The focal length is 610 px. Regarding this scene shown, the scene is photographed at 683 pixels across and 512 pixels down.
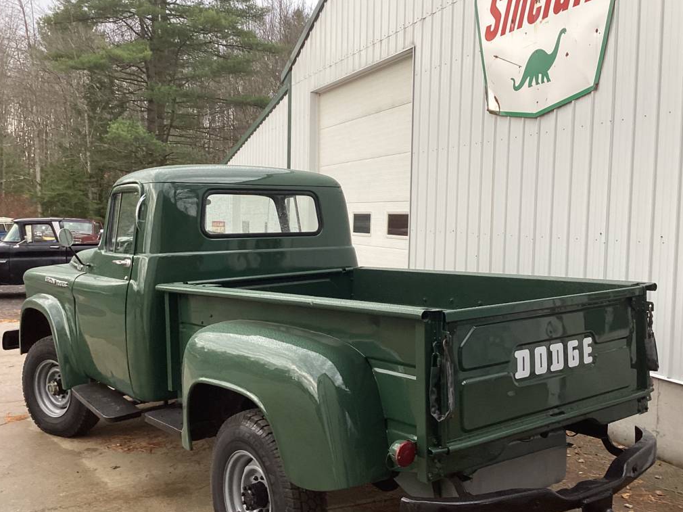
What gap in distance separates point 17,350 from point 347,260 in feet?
18.3

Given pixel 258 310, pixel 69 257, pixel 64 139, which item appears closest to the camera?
pixel 258 310

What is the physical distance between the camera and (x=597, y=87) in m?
4.86

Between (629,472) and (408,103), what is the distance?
5526 millimetres

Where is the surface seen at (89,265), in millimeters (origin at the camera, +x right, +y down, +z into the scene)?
(-1827, 69, 4530)

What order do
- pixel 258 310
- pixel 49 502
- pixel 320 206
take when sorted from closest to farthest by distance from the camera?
pixel 258 310 < pixel 49 502 < pixel 320 206

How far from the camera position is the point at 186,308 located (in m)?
3.55

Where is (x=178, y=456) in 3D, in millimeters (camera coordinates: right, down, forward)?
(-1197, 1471, 4555)

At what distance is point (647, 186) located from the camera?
14.6 ft

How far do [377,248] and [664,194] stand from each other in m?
4.41

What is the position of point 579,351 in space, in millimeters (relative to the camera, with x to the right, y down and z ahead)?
(1078, 432, 2738)

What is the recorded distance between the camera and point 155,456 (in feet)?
15.0

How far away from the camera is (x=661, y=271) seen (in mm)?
4359

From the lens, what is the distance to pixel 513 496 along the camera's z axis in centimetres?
238

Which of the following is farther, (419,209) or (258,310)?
(419,209)

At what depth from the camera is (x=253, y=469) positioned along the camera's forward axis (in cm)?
295

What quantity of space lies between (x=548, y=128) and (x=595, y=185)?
0.74m

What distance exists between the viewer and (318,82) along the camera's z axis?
936cm

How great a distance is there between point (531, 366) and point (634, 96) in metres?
2.95

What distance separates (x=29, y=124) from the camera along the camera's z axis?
30560mm

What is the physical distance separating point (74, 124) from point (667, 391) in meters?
26.3

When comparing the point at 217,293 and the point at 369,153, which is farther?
the point at 369,153

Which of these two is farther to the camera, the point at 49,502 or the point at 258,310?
the point at 49,502
